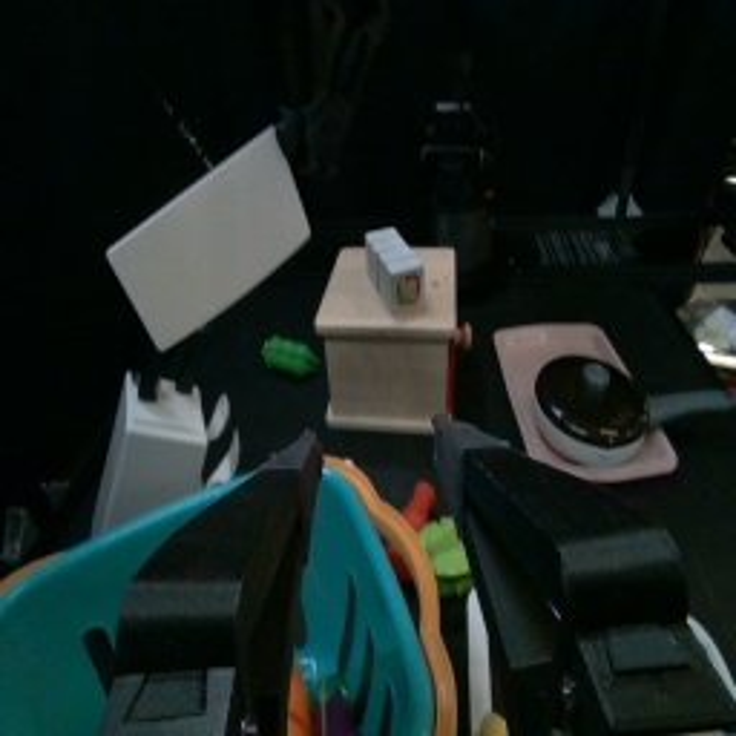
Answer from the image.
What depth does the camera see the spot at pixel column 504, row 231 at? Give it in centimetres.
105.7 cm.
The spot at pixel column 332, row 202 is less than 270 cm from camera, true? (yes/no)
Yes.
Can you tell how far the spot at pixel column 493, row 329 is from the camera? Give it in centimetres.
75.3 cm.
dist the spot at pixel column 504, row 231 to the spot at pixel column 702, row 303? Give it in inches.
29.1 in.
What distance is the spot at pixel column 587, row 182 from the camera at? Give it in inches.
40.8 in.
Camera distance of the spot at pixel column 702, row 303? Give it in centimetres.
133.2 cm.
